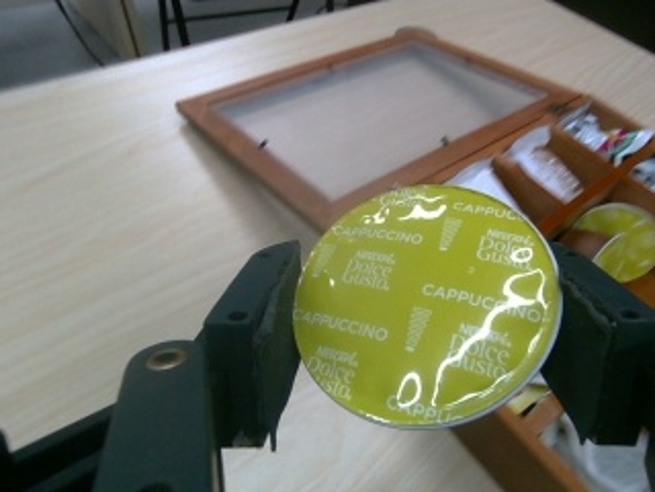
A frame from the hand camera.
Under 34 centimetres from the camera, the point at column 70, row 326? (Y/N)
Y
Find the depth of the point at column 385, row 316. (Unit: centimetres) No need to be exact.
9
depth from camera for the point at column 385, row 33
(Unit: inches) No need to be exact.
19
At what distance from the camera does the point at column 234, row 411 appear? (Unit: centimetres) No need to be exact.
7
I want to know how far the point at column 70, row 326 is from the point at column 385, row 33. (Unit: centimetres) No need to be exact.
40
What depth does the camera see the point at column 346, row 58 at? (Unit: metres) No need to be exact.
0.40
